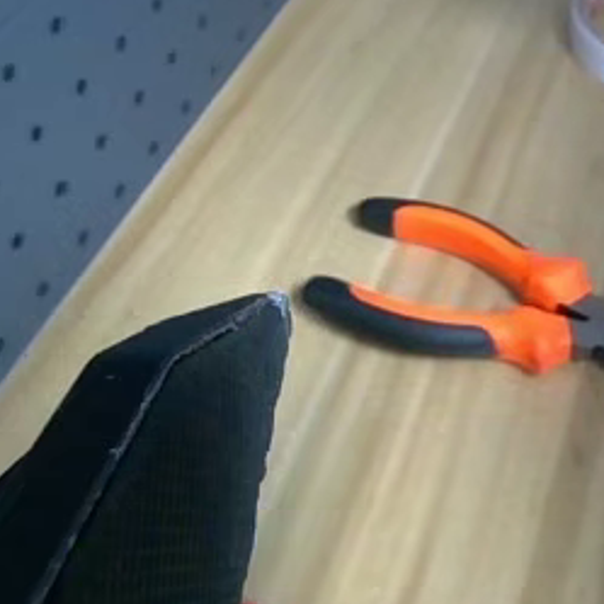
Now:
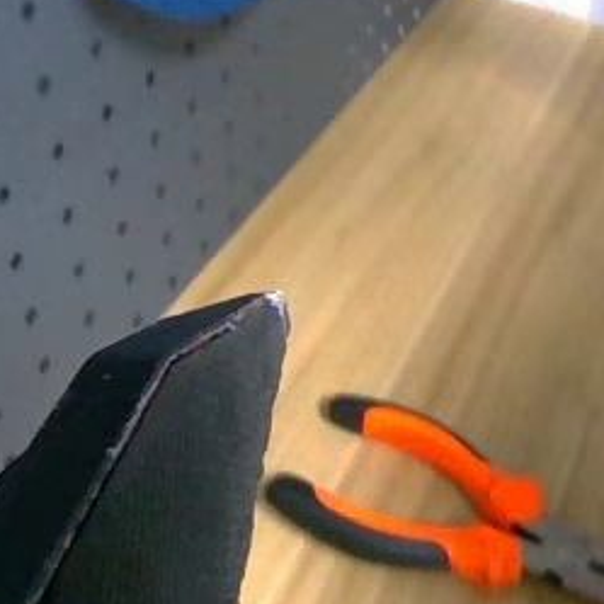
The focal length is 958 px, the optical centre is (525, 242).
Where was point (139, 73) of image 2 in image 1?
out of view
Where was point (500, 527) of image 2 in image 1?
[546, 309]
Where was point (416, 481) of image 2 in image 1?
[455, 271]
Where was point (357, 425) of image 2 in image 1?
[389, 229]
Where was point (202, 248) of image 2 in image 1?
[212, 72]
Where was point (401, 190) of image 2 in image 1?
[412, 1]
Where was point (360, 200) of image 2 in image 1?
[370, 14]
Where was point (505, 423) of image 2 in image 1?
[542, 214]
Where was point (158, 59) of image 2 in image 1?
out of view
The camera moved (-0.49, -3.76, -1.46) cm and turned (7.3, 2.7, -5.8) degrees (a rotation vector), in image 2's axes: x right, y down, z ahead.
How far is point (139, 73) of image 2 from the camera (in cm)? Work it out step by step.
Same point in image 1: out of view, so can't triangulate
Depth by eye ≈ 32.7 cm
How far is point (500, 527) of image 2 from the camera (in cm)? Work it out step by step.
Same point in image 1: (546, 309)
Lens distortion: small
Without the rotation = (546, 309) rotated by (-7.3, -2.7, 5.8) degrees = (488, 433)
Shift in y = 433 - 527 = -94 px
Pixels from centre = 433 - 242 = 191 px
Depth = (focal length · move down - pixels from centre · move ahead) / shift = (958 · (-3.76) - 191 · (-1.46)) / (-94) = (-3602.08 - (-278.86)) / (-94) = -3323.22 / (-94) = 35.4 cm
